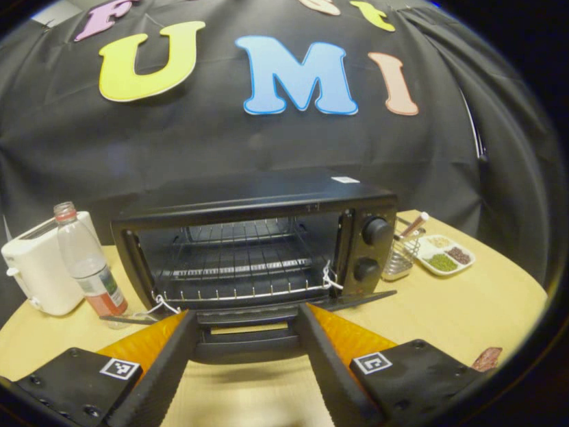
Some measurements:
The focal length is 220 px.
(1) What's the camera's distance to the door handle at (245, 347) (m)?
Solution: 0.119 metres
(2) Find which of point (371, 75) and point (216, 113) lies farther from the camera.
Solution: Point (371, 75)
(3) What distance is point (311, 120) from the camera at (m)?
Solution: 0.568 metres
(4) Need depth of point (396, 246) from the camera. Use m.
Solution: 0.410 metres
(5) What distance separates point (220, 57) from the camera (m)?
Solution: 0.451 metres
